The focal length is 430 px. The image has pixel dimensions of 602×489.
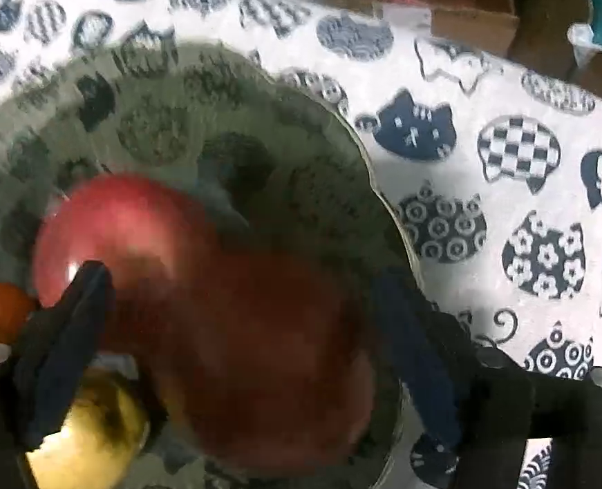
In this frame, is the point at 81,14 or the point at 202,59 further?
the point at 81,14

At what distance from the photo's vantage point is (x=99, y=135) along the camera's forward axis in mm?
216

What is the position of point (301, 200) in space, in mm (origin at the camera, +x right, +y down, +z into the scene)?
(0, -19, 188)

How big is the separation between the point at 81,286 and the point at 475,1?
60.7 cm

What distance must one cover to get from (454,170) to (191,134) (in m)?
0.13

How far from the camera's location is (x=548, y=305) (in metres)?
0.16

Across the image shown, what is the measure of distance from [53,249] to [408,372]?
12.9 cm

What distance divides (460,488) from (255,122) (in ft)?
0.59

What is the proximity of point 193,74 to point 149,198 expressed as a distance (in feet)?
0.31

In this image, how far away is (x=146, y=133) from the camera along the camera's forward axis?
213 millimetres

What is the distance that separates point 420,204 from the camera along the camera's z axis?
18.3cm

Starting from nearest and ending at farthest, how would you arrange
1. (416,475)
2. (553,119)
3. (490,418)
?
1. (490,418)
2. (416,475)
3. (553,119)

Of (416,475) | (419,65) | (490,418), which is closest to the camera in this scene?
(490,418)

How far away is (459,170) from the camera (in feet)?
0.60

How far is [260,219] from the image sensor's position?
0.20 m

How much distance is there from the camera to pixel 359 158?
0.15 metres

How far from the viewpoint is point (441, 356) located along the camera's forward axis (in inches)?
3.19

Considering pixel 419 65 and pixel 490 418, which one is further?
pixel 419 65

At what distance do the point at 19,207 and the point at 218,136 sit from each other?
130 mm

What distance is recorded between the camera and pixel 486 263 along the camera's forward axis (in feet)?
0.55

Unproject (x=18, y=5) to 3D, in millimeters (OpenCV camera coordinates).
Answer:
(-214, -175, 234)

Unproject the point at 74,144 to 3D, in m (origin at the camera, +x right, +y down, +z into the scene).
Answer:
(-0.130, -0.054, 0.217)
